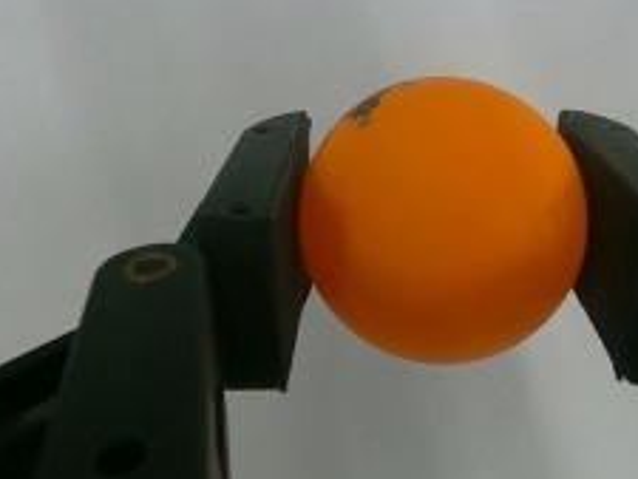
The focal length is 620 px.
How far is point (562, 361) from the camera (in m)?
0.172
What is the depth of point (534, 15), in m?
0.171
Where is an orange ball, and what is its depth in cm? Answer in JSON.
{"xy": [443, 202], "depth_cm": 8.2}
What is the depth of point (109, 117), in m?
0.182
